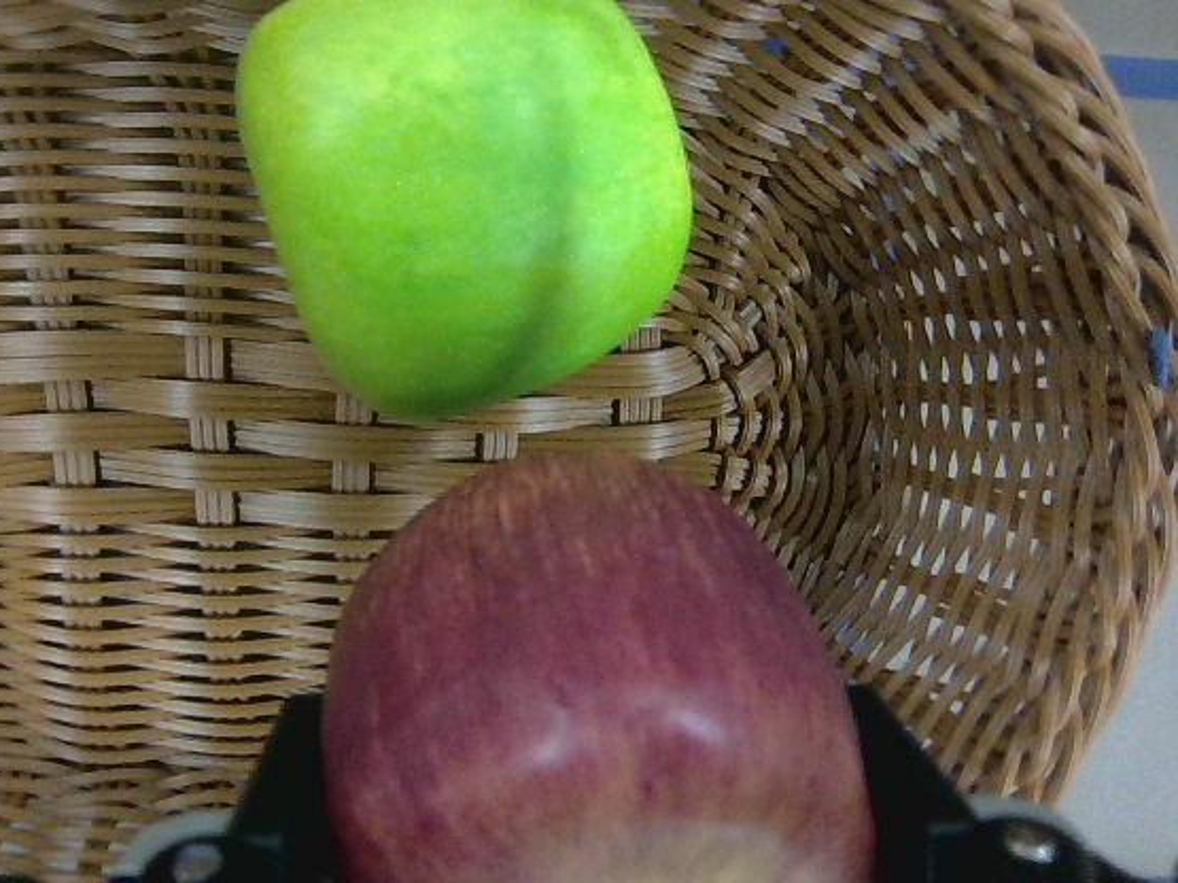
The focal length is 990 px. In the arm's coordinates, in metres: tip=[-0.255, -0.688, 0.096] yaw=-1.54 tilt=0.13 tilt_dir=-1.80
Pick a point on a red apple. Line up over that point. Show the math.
Red apple: at (586, 686)
Going straight down, the gripper lands at: (511, 562)
Gap right in the picture ≈ -0.005 m, ignoring height (the point only appears right of the landing spot because of the viewpoint)
Gap up in the picture ≈ 0.023 m, ignoring height (the point only appears below the landing spot because of the viewpoint)
Picture right, in the arm's axes = (cos(yaw), sin(yaw)) = (cos(-1.54), sin(-1.54)) = (0.031, -1.000)
Picture up, in the arm's axes = (-sin(yaw), cos(yaw)) = (1.000, 0.031)
Move = gap right * picture right + gap up * picture up = -0.005 * (0.031, -1.000) + 0.023 * (1.000, 0.031) = (0.023, 0.006) m
Goal = tip + move = (-0.255, -0.688) + (0.023, 0.006) = (-0.232, -0.682) m
Length of the move = sqrt(0.023^2 + 0.006^2) = 0.024 m
Lined up already (within 0.02 m)? 0.024 >= 0.02, so no
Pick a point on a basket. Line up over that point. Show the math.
Basket: at (109, 501)
Going straight down, the gripper lands at: (511, 562)
Gap right in the picture ≈ -0.092 m
Gap up in the picture ≈ 0.022 m
Picture right, in the arm's axes = (cos(yaw), sin(yaw)) = (cos(-1.54), sin(-1.54)) = (0.031, -1.000)
Picture up, in the arm's axes = (-sin(yaw), cos(yaw)) = (1.000, 0.031)
Move = gap right * picture right + gap up * picture up = -0.092 * (0.031, -1.000) + 0.022 * (1.000, 0.031) = (0.019, 0.093) m
Goal = tip + move = (-0.255, -0.688) + (0.019, 0.093) = (-0.236, -0.595) m
Length of the move = sqrt(0.019^2 + 0.093^2) = 0.095 m
Lined up already (within 0.02 m)? 0.095 >= 0.02, so no
